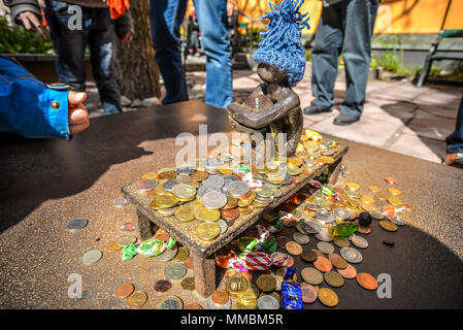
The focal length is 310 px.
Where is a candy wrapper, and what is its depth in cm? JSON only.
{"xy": [253, 261], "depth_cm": 37.2}
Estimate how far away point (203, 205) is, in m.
0.363
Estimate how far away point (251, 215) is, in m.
0.355
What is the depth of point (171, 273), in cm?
36.2
